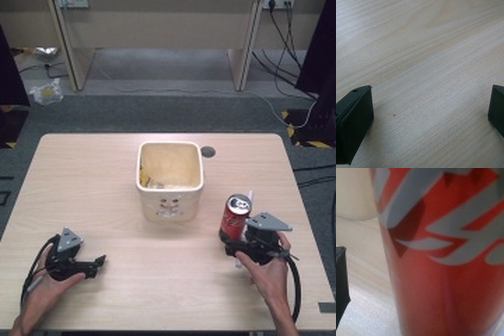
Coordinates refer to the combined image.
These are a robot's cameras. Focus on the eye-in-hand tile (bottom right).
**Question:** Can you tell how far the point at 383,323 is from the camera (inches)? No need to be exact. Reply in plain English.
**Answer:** The point at 383,323 sits 6in from the camera.

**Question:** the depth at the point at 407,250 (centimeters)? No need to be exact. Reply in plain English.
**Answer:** Looking through the camera, the point at 407,250 is about 7cm away.

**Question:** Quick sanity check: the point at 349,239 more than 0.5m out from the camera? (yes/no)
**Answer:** no

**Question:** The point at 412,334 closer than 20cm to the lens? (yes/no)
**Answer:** yes

